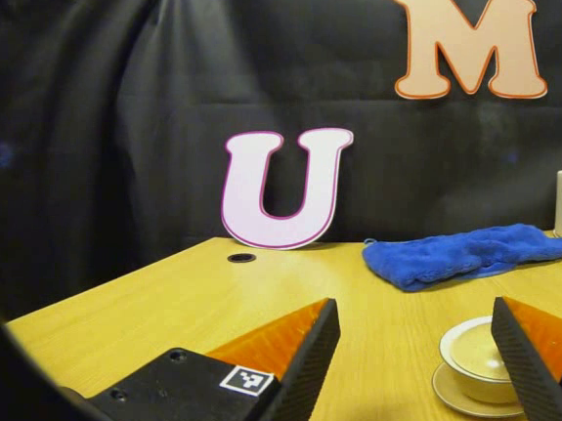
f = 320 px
Q: What is the distance between the camera and the spot at [490, 370] in inches? Return JSON.
A: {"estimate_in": 4.8}
Q: Nearer to camera: the spot at [259, 347], or the spot at [439, 34]? Return JSON.
A: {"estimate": "spot at [259, 347]"}
Q: The cream teacup at pixel [470, 363] — depth in inches? Return JSON.
A: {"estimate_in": 5.3}
Q: Find the distance between the spot at [490, 294] and the camera. Measure in inches. Return JSON.
A: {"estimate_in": 12.4}
Q: distance from the spot at [466, 294] to the cream teacup at pixel [470, 363] in inches? Return JSON.
A: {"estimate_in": 9.3}
